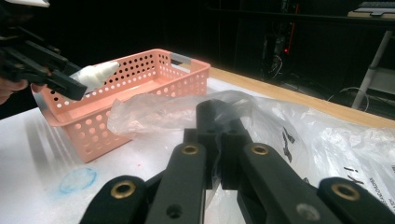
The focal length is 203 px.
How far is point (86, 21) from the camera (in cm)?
97.4
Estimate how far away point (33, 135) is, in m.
0.381
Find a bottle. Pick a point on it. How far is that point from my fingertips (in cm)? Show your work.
Where the fingertips would meet: at (212, 124), depth ≈ 11.2 cm
Bottle: at (96, 72), depth ≈ 25.5 cm
Forward = object depth − fingertip depth = 25.5 − 11.2 = 14.3 cm
Right of the fingertips ≈ -13.6 cm
Down from the fingertips ≈ -5.6 cm
Distance = √(forward² + right² + down²) = √(14.3² + (-13.6)² + (-5.6)²) = 20.5 cm
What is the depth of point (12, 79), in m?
0.213
